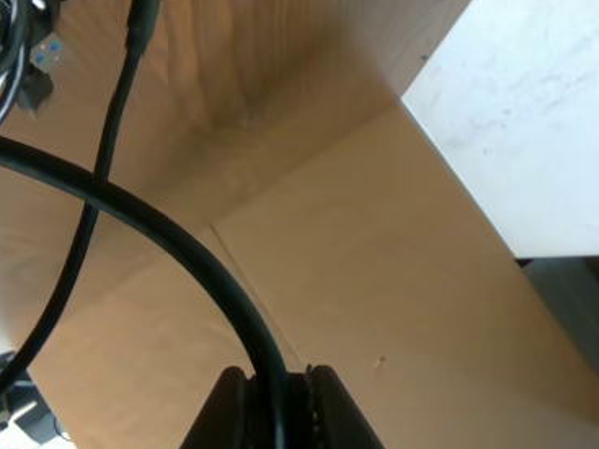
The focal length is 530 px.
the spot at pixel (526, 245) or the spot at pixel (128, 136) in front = spot at pixel (128, 136)
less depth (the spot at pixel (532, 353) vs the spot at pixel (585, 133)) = spot at pixel (585, 133)
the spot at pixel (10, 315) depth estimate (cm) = 62.1
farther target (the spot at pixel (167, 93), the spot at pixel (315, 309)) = spot at pixel (315, 309)
